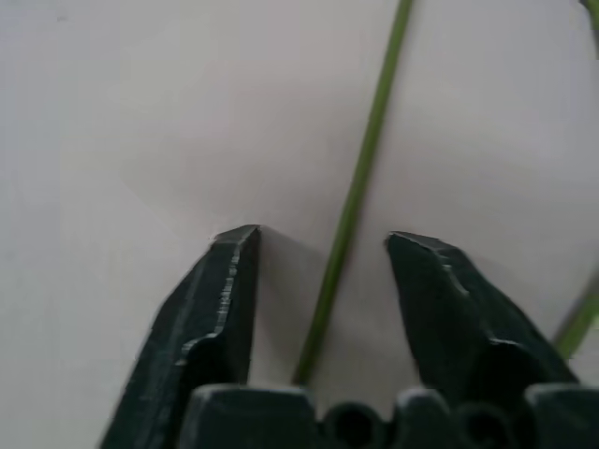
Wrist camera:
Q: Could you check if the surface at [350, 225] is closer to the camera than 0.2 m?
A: Yep.
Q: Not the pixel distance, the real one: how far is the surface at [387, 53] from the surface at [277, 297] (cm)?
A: Close to 8.6 cm.
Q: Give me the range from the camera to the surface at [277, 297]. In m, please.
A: Looks like 0.100 m.
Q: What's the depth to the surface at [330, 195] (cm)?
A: Around 10.8 cm.
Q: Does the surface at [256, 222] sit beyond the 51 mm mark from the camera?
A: Yep.
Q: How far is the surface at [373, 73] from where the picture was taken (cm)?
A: Estimated at 11.8 cm.
